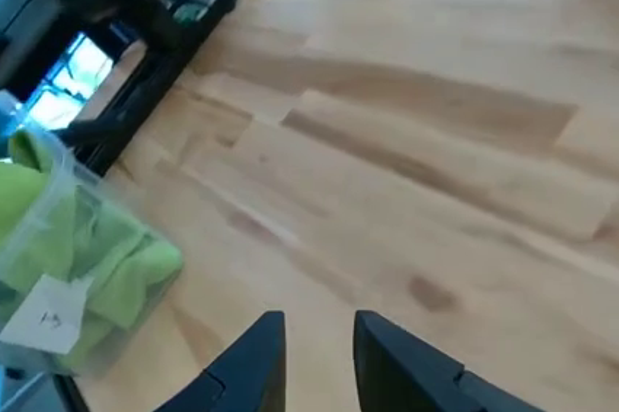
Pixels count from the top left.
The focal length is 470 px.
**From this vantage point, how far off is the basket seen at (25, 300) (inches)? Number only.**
13.6

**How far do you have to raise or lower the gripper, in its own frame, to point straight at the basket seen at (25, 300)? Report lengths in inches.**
3.9 down

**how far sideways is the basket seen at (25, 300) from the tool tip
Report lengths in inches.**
7.8 to the left

